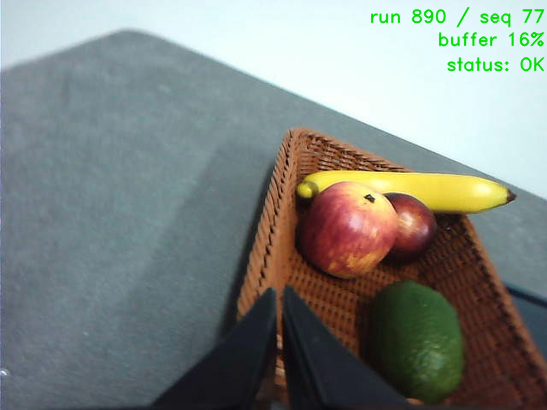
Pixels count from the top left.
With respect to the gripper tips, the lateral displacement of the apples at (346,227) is 1.8 inches right.
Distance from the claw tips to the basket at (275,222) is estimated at 5.1 inches.
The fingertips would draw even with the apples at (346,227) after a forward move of 5.8 inches.
